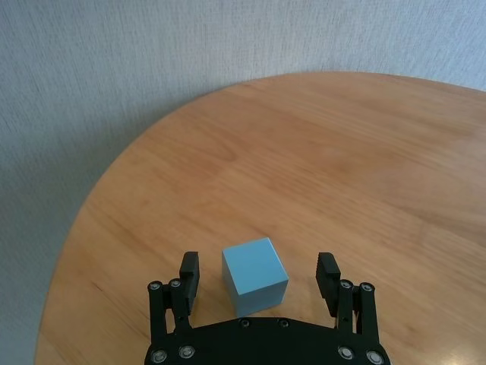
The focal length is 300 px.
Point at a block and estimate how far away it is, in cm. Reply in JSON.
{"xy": [254, 274], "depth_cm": 16.4}
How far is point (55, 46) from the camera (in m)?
0.300
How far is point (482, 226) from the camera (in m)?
0.235
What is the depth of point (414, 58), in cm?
54.1
